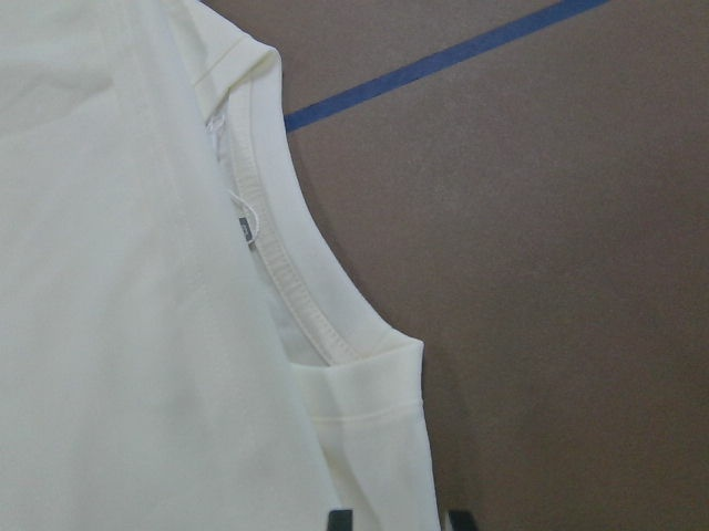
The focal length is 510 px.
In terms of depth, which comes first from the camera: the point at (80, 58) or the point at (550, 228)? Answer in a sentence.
Depth-wise, of the point at (80, 58) and the point at (550, 228), the nearer is the point at (550, 228).
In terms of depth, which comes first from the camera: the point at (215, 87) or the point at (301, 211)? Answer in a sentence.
Depth-wise, of the point at (215, 87) and the point at (301, 211), the nearer is the point at (301, 211).
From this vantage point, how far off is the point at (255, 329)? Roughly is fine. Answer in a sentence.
The range from the camera to the point at (255, 329) is 213 mm.
